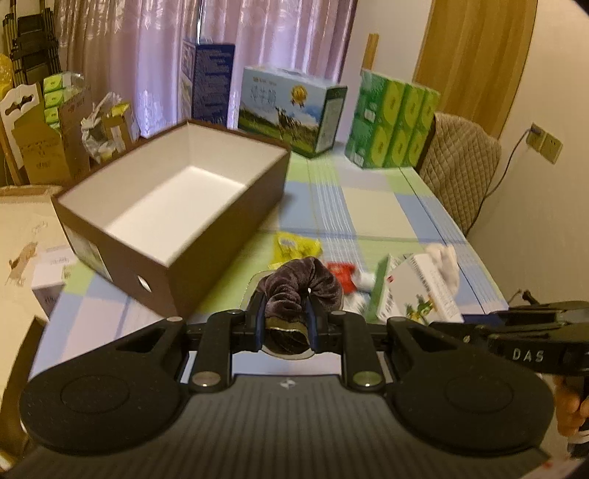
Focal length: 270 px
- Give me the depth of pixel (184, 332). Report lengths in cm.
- ~8.7 cm
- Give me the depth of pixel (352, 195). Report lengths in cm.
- ~61.7 cm
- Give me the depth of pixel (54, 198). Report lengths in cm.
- ~27.8 cm
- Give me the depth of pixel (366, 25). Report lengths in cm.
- ~101.3 cm
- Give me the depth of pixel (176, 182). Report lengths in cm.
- ~54.7 cm
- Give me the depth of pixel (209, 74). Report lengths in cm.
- ~51.8 cm
